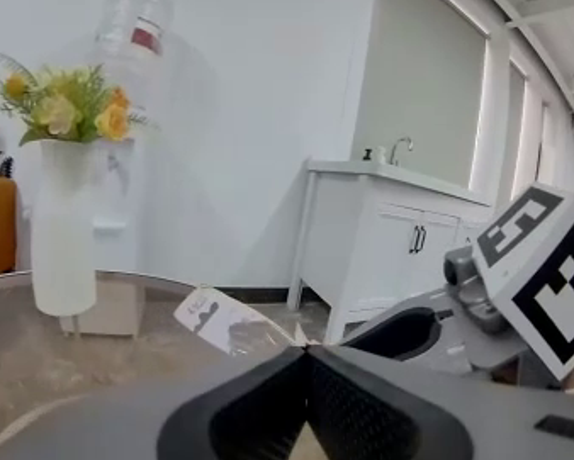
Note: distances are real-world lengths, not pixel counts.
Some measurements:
The point at (454, 90) from the point at (197, 129), distance?
6 feet.

Give a pixel on a white vase, and its distance along the optical axis in feet.
(63, 238), 1 foot

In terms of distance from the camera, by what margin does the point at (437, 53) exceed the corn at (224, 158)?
I can't spot any corn.

